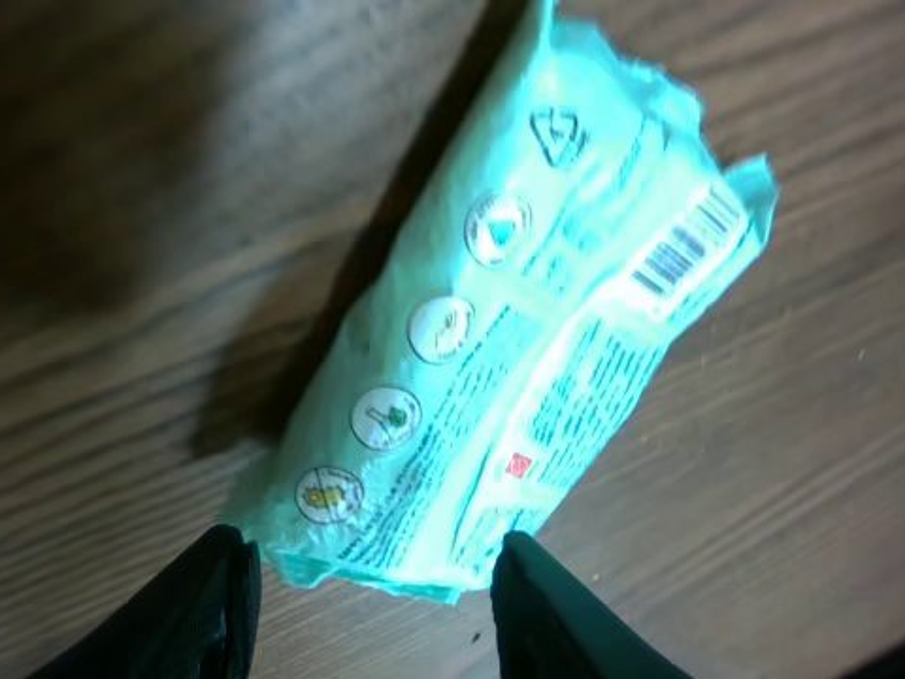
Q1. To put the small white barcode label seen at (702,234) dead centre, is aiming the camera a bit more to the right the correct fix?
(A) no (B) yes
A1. B

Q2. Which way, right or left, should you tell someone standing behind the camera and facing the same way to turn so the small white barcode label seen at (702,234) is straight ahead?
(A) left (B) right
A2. B

